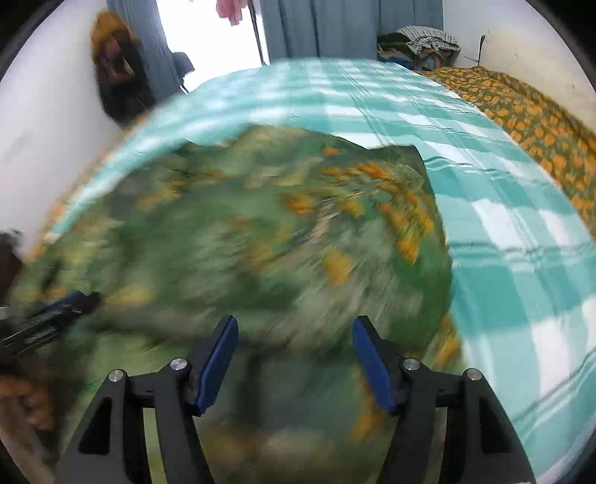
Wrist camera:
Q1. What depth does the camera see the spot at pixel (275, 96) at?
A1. 50.2 centimeters

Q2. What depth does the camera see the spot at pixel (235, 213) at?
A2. 19.2 centimeters

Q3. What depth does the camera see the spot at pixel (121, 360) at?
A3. 12.2 centimeters

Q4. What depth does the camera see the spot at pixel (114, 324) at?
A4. 13.7 centimeters

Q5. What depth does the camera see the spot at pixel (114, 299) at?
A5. 15.1 centimeters

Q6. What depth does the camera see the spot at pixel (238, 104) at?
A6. 48.9 centimeters

